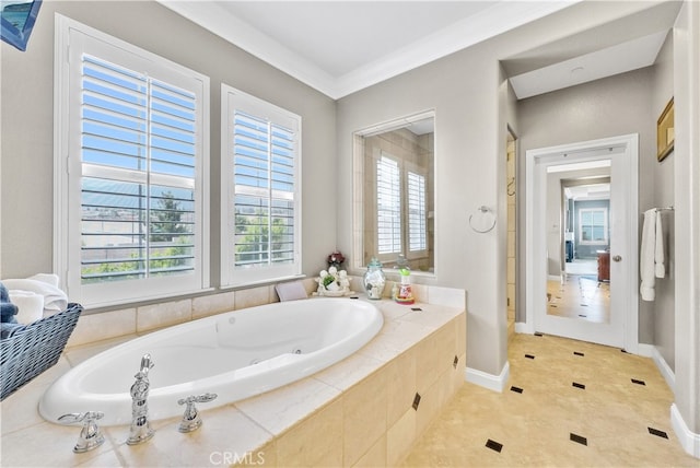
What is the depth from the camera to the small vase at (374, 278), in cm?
257.2
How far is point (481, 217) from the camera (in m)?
2.121
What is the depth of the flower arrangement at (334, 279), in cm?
272.1
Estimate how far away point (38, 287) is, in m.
1.181
